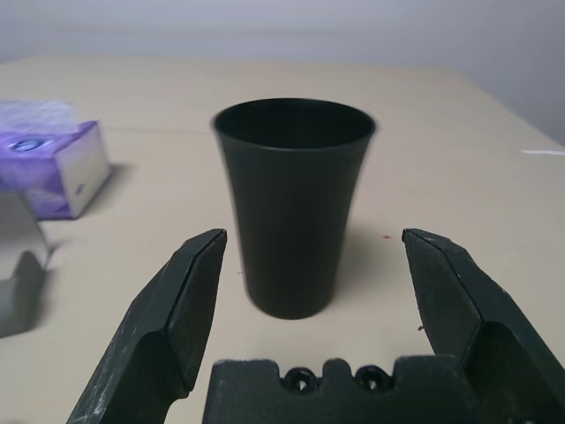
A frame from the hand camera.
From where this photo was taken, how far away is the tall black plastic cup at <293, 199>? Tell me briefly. About 164 millimetres from the camera.
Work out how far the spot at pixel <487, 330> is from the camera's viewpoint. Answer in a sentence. It's 78 millimetres away.
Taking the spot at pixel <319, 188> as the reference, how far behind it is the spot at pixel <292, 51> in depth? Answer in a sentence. The spot at pixel <292, 51> sits 840 millimetres further back.
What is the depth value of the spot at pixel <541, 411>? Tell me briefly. Roughly 65 millimetres.
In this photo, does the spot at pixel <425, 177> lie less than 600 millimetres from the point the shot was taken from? Yes
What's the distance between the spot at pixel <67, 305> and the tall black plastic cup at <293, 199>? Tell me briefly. Roughly 169 millimetres in a straight line.
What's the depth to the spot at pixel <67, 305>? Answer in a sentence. The camera is 224 millimetres from the spot at pixel <67, 305>.
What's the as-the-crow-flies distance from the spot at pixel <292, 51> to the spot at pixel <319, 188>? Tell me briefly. Roughly 956 millimetres.
